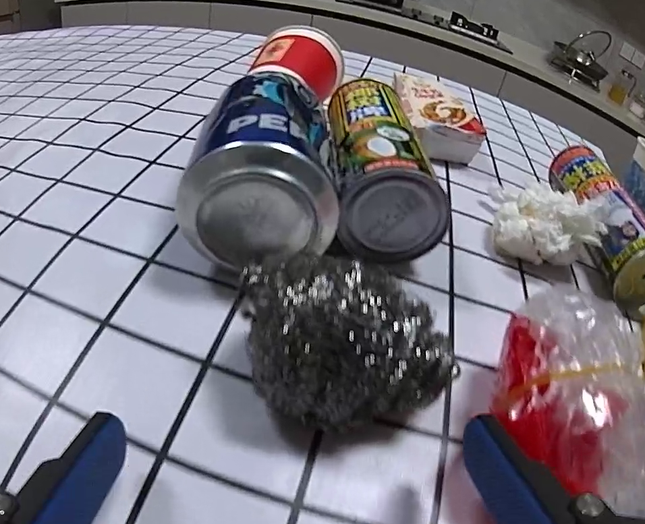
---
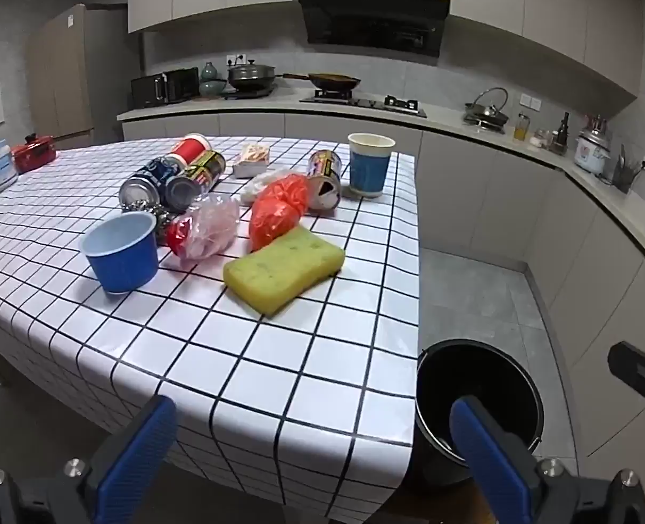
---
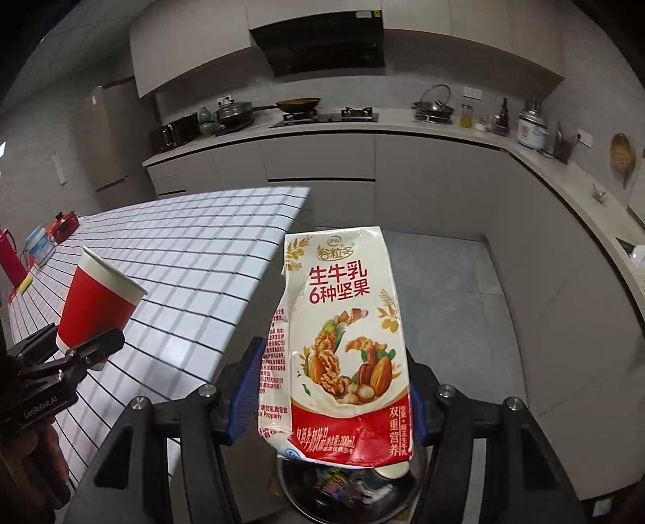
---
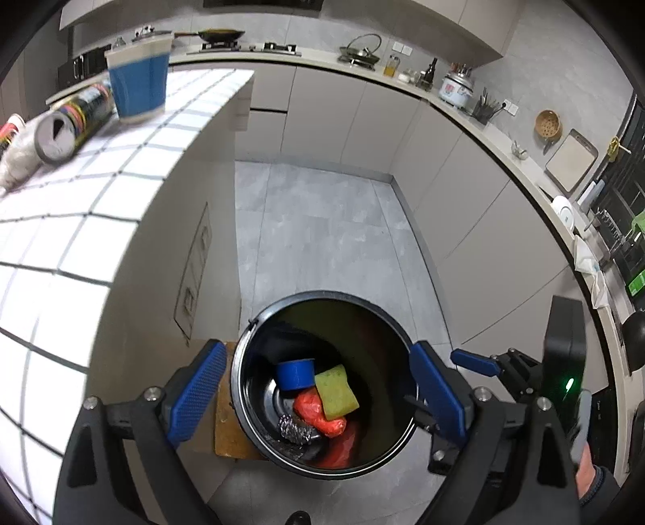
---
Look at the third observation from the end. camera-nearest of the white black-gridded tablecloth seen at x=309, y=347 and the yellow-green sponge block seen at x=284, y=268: white black-gridded tablecloth
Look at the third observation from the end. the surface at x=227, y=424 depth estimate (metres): 0.184
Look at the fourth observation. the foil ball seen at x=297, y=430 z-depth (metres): 0.413
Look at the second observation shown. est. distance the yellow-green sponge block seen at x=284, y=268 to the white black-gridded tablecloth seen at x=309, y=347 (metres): 0.078
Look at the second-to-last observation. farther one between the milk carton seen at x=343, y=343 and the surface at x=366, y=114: surface at x=366, y=114
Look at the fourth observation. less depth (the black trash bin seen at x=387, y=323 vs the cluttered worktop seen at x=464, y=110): black trash bin
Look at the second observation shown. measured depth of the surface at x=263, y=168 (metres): 0.519
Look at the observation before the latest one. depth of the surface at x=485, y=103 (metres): 1.296
